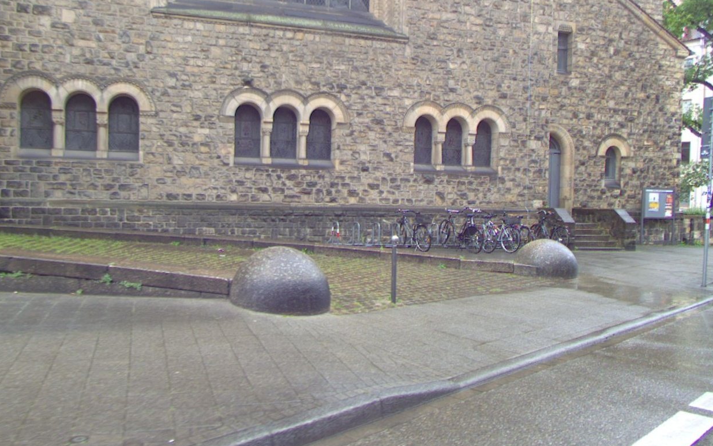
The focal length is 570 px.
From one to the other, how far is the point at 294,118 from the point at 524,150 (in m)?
7.30

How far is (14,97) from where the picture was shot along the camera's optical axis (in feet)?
42.9

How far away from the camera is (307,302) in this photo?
6.79 meters

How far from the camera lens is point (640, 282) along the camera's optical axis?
1160 cm

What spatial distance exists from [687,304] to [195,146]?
436 inches

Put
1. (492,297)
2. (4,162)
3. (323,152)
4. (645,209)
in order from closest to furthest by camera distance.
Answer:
(492,297), (4,162), (323,152), (645,209)

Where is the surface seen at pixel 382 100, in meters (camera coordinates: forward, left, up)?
(16.45, -0.72, 3.38)

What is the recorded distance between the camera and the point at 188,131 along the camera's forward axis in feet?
47.8

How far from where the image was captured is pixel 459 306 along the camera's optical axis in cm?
808

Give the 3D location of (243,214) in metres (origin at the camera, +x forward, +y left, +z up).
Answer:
(15.03, 3.04, 0.22)

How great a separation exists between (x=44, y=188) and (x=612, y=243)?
16218mm

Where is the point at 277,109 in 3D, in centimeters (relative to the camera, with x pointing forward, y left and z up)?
(1579, 223, 306)

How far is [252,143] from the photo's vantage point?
15.6m

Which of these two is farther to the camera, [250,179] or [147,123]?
[250,179]

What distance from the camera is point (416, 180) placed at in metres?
16.9

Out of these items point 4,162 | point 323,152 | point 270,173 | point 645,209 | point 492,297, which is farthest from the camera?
point 645,209

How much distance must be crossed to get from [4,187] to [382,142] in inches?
389

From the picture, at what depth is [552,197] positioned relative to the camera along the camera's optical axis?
2031 centimetres

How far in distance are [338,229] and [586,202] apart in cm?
986

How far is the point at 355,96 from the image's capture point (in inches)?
637

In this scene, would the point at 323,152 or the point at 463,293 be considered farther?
the point at 323,152

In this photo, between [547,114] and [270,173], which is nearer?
[270,173]

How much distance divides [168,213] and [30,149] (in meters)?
3.67
